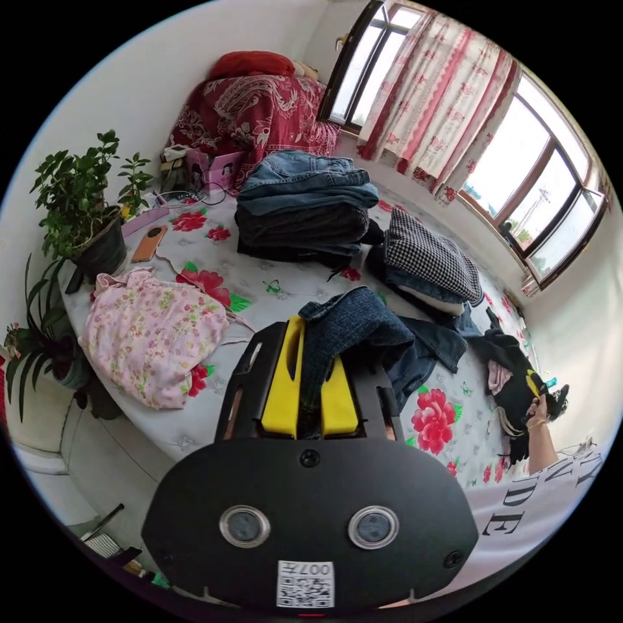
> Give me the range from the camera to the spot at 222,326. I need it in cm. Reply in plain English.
Its depth is about 39.9 centimetres.
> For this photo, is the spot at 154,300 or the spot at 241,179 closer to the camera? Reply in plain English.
I'd say the spot at 154,300.
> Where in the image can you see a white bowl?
This image doesn't seem to have a white bowl in it.
